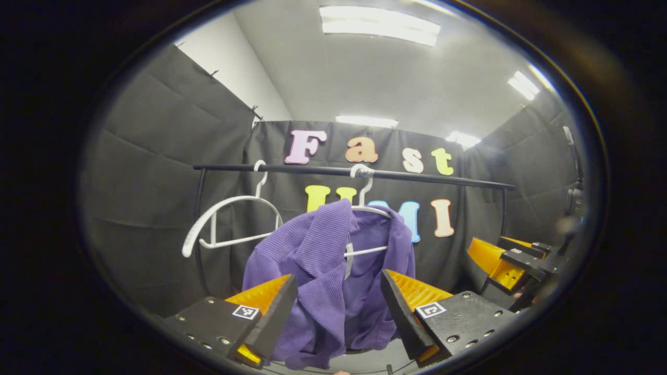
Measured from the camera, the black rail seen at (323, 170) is 353 millimeters away.
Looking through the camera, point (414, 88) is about 1736 millimeters away.
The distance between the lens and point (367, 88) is 1925 millimeters.
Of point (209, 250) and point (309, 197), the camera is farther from point (309, 197).
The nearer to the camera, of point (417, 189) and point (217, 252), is point (217, 252).
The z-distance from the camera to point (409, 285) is 100 millimeters.
